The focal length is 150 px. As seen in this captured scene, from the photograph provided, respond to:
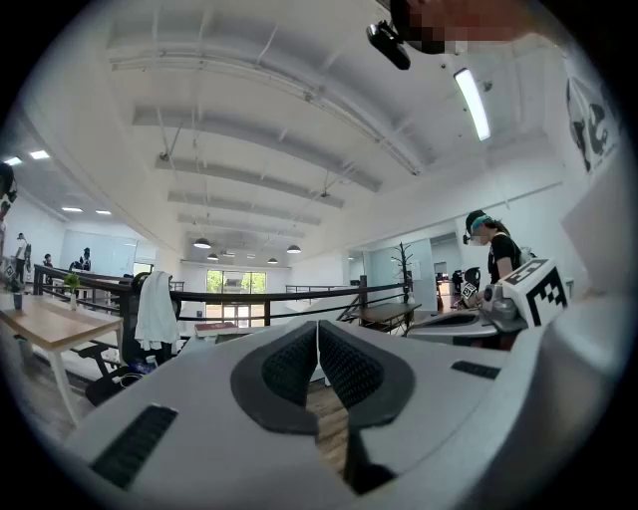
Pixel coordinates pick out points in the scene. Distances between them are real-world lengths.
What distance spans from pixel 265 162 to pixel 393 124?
9.520ft

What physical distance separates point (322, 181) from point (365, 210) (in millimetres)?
1755

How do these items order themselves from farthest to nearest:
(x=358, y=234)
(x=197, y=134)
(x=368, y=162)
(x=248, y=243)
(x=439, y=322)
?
(x=248, y=243) > (x=358, y=234) > (x=368, y=162) > (x=197, y=134) > (x=439, y=322)

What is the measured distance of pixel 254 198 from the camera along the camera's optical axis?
4.644 m

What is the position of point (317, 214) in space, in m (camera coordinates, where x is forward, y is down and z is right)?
(6.071, -1.541, -0.040)

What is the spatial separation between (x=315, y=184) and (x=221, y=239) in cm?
508.6

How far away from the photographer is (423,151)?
254.2 cm

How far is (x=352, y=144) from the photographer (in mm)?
2720

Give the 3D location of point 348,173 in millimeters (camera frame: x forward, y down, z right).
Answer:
(3537, -1996, 762)

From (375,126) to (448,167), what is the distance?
2.344 meters

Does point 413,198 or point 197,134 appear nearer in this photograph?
point 197,134

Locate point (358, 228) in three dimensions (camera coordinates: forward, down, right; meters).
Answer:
(5.014, -0.803, 1.366)

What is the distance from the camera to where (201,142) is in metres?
2.278

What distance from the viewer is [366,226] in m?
4.771

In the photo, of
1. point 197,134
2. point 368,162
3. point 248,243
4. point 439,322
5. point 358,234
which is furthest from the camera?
point 248,243

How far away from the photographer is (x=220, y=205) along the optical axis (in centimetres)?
445.0

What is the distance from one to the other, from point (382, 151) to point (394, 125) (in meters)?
0.809

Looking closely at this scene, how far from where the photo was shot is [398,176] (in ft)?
11.958

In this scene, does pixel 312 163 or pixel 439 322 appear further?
pixel 312 163

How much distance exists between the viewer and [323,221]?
21.272 ft

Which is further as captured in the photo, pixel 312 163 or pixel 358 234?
pixel 358 234

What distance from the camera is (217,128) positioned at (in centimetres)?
193.6

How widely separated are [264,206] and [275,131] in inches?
122.88
